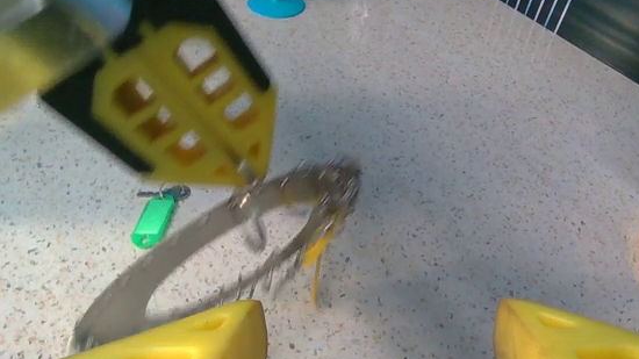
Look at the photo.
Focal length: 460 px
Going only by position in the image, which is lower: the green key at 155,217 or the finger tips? the finger tips
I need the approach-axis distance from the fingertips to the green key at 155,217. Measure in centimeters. 21.6 centimeters
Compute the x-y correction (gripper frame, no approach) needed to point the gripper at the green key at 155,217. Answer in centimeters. left by 16.7 centimeters; down by 12.2 centimeters
